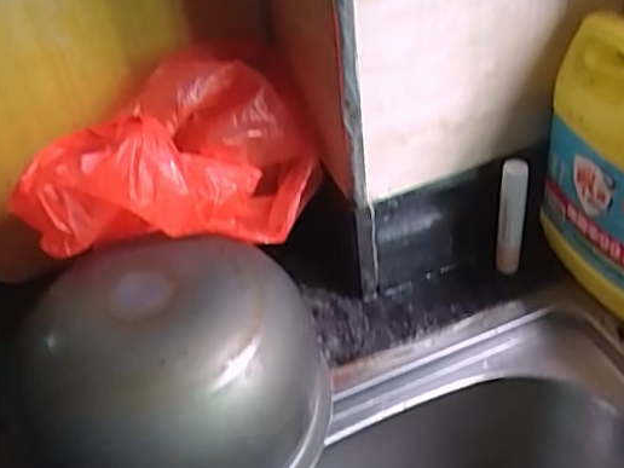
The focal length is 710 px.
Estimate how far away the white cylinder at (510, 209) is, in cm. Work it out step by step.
Opposite edges: (516, 158), (506, 275)
Actual span ≈ 10.3 cm
Span in pixels = √((516 − 506)² + (275 − 158)²) = 117 px
Depth = focal length × actual span ÷ span in pixels = 710 × 10.3 ÷ 117 = 62.5 cm
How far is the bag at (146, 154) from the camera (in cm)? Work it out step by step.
Opposite edges: (18, 180), (320, 180)
Actual span ≈ 23.5 cm
Span in pixels = 320 − 18 = 302 px
Depth = focal length × actual span ÷ span in pixels = 710 × 23.5 ÷ 302 = 55.2 cm
